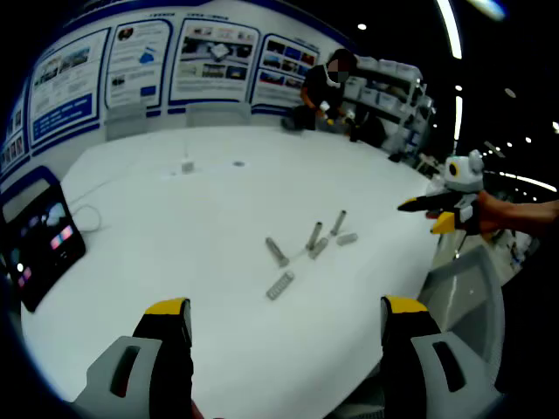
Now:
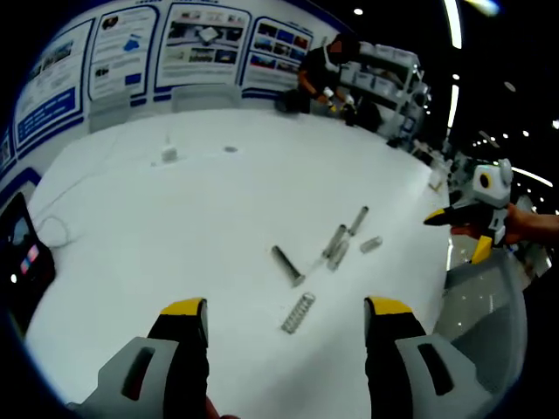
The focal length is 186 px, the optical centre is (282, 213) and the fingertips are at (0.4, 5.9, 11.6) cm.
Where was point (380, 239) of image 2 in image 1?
[356, 235]
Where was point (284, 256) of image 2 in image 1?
[275, 245]
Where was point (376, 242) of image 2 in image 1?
[352, 237]
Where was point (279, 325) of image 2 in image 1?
[264, 294]
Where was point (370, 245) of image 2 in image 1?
[347, 239]
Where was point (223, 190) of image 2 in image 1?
[231, 196]
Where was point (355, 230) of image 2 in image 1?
[338, 230]
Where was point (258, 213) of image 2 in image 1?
[257, 214]
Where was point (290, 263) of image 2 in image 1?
[278, 249]
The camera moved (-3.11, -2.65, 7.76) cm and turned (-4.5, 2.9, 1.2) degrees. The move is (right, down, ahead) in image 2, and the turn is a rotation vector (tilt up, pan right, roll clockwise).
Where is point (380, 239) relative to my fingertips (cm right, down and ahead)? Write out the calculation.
In image 1: (356, 235)
Lens distortion: too large to triangulate
Estimated depth ≈ 29.6 cm
Right of the camera ≈ 17.3 cm
Down from the camera ≈ 4.6 cm
From the fingertips = (right, down, depth) − fingertips = (17.3, 4.6, 29.6) − (0.4, 5.9, 11.6) = (16.9, -1.3, 18.0) cm
Is that point where the fingertips would close? no
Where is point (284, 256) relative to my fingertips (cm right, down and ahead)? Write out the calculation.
In image 1: (275, 245)
Lens distortion: small
Corrected for the turn = (275, 245) rotated by (4.5, -2.9, -1.2) degrees = (266, 230)
Parallax in y = 230 − 256 = -26 px
Pixels from centre = 230 − 213 = 17 px
Depth = (focal length × move down − pixels from centre × move ahead) / parallax = (186 × (-2.65) − 17 × 7.76) / (-26) = (-492.9 − 131.92) / (-26) = -624.82 / (-26) = 24.0 cm
Right of the camera = (x − centre x) × depth / focal length = (284 − 282) × 24.0 / 186 = 0.3 cm
Down from the camera = (y − centre y) × depth / focal length = (256 − 213) × 24.0 / 186 = 5.5 cm
From the fingertips = (right, down, depth) − fingertips = (0.3, 5.5, 24.0) − (0.4, 5.9, 11.6) = (-0.1, -0.4, 12.4) cm
Is that point where the fingertips would close? no
